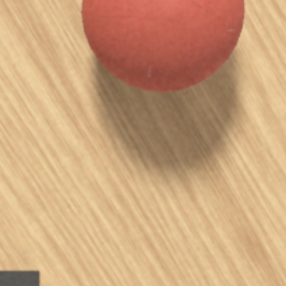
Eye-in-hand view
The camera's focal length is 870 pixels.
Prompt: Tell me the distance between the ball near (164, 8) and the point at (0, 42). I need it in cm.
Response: Just about 6.0 cm.

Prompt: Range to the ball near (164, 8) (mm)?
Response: Roughly 208 mm.

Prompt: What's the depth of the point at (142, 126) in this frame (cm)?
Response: 25.6 cm.

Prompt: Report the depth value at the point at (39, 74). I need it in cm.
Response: 25.0 cm from the camera.

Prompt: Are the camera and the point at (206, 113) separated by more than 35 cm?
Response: No

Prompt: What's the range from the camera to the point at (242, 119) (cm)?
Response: I'd say 25.9 cm.

